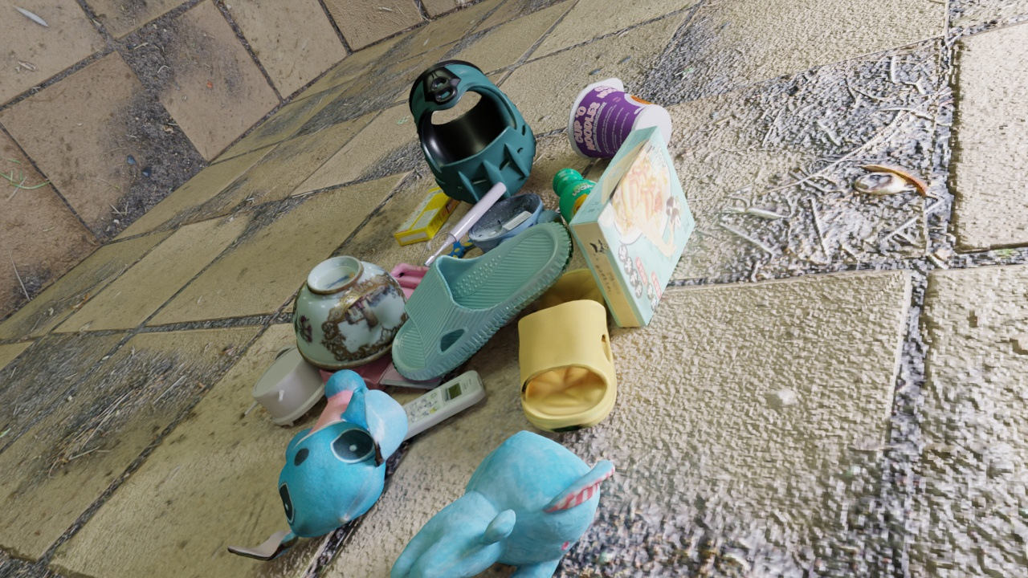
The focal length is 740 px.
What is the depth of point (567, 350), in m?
0.748
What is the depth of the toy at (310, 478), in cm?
77.9
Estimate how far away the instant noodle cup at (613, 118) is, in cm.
112.7
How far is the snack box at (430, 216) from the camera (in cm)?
131.6
